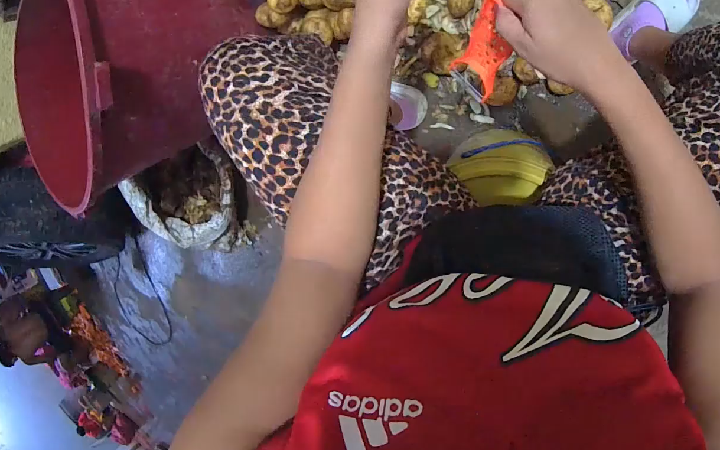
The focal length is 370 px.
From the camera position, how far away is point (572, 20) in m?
0.208

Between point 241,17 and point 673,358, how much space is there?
829mm

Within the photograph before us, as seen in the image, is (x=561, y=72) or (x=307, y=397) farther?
(x=561, y=72)

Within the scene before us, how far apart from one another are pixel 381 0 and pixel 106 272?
79.50 inches

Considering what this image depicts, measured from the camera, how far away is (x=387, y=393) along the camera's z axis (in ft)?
0.629

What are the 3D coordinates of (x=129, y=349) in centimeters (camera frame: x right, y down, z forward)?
(-151.4, 87.2, 195.7)

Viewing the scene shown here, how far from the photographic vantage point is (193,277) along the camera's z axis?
1287 millimetres

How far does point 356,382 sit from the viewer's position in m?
0.203

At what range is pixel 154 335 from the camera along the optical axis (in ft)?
5.487

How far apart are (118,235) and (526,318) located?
1.389m

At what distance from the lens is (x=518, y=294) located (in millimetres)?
222

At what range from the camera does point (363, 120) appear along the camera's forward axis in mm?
292

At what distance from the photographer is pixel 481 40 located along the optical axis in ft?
1.017

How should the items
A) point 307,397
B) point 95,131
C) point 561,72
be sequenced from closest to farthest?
point 307,397, point 561,72, point 95,131

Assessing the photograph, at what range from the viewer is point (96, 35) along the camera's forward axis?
33.5 centimetres

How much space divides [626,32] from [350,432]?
26.17 inches

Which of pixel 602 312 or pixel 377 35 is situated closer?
pixel 602 312

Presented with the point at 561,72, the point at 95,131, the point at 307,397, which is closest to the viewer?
the point at 307,397

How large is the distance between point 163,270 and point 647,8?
1721 millimetres

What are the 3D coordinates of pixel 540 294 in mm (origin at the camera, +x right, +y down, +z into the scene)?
(117, 49, 217)

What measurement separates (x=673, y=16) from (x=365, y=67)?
58.0 centimetres

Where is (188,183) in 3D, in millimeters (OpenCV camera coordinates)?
(-499, -106, 971)
